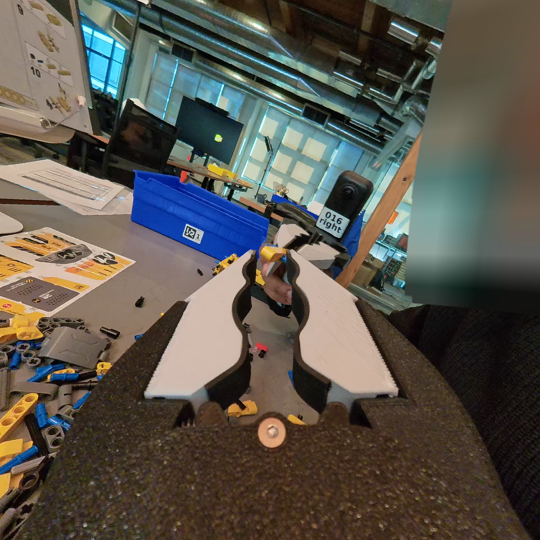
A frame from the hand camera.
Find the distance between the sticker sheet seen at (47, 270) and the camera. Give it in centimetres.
28.1 centimeters
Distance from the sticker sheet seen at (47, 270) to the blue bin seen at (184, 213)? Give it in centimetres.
26.5 centimeters
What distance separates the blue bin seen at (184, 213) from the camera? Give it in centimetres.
50.6 centimeters
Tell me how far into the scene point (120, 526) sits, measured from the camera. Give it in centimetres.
3.9 centimeters
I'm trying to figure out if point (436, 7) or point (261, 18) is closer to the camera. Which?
point (436, 7)
